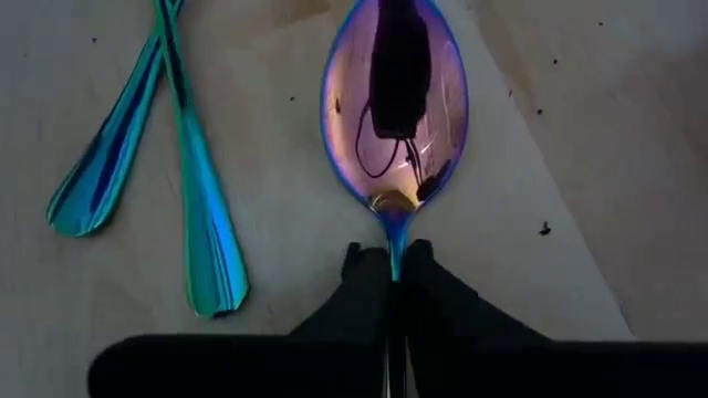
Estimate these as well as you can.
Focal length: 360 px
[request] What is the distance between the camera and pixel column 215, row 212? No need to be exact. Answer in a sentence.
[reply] The depth of pixel column 215, row 212 is 11 cm.
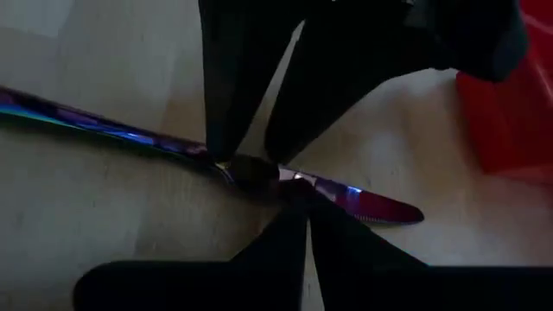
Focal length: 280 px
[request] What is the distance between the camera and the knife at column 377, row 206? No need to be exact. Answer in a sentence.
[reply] The depth of the knife at column 377, row 206 is 13 cm.
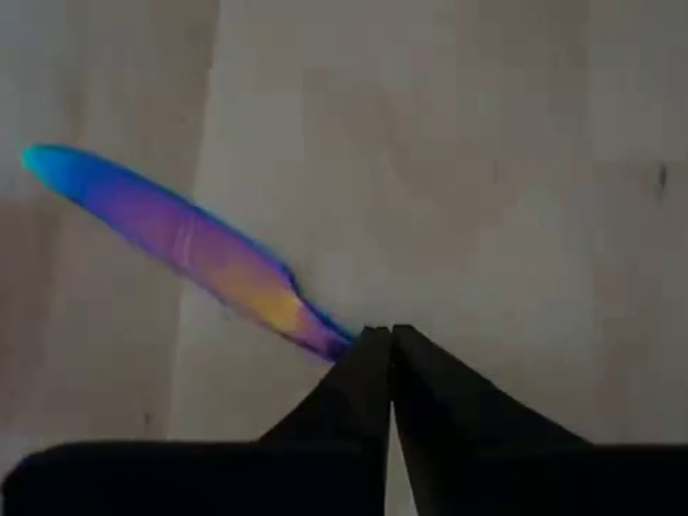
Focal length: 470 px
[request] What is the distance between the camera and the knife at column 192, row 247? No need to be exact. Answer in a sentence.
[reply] The depth of the knife at column 192, row 247 is 14 cm.
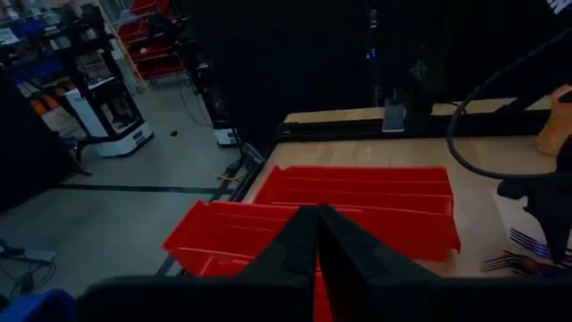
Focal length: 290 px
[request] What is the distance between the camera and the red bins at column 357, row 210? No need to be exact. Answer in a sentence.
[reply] The depth of the red bins at column 357, row 210 is 40 cm.
